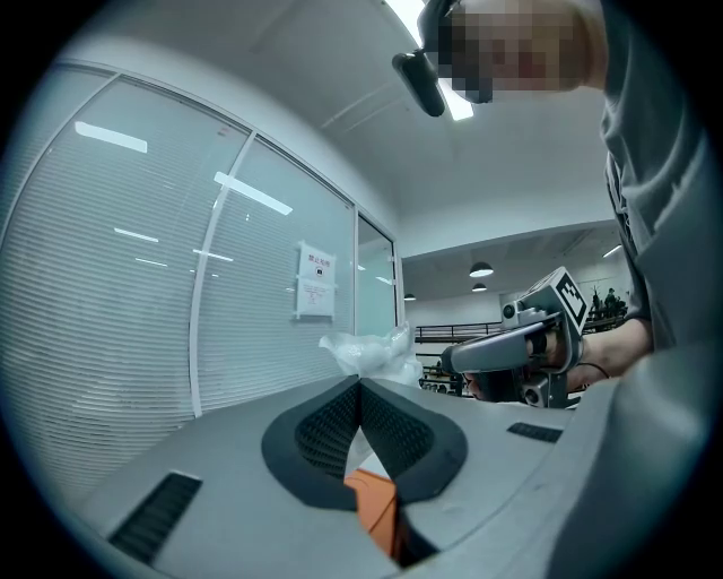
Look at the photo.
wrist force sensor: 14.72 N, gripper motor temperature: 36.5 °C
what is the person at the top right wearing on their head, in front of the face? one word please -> headset
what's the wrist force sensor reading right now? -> 14.72 N
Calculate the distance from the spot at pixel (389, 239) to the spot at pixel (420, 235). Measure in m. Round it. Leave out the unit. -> 0.49
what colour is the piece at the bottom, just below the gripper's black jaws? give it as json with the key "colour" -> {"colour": "orange"}
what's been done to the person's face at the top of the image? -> it's been pixelated
